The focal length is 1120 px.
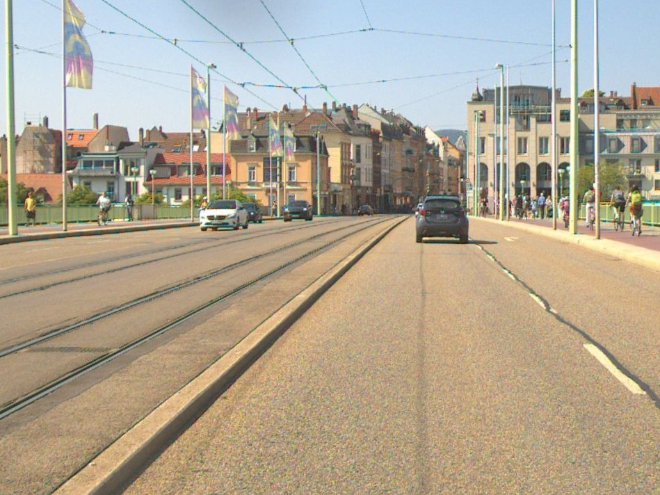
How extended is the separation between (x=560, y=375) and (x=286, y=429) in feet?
9.91

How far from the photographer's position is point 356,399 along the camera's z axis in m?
8.38

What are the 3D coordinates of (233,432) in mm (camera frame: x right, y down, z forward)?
(-594, 1098, 7177)

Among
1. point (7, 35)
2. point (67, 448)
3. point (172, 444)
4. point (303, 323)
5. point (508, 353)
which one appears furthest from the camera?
point (7, 35)

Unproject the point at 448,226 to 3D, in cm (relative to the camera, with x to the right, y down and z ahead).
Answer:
(380, -64, 3573)

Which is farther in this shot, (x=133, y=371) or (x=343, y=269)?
(x=343, y=269)

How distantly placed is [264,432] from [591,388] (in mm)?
2853

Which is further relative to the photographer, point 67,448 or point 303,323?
point 303,323

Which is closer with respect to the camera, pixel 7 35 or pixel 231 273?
pixel 231 273

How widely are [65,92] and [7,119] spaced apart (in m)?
6.41

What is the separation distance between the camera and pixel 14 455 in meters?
6.34

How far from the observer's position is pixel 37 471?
5.93 metres

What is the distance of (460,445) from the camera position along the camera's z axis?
6.93 metres

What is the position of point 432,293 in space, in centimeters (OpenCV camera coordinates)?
(157, 67, 1712)

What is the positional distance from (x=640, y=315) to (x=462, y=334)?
321 cm

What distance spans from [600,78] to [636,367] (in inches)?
1054

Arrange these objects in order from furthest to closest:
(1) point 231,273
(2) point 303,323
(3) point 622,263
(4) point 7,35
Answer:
(4) point 7,35
(3) point 622,263
(1) point 231,273
(2) point 303,323

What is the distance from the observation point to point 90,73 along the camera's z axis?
49257 millimetres

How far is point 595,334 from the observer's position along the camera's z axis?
12127 mm

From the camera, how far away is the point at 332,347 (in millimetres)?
11048

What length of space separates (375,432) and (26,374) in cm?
335

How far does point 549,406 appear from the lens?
26.4 ft

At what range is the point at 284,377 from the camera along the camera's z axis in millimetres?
9358
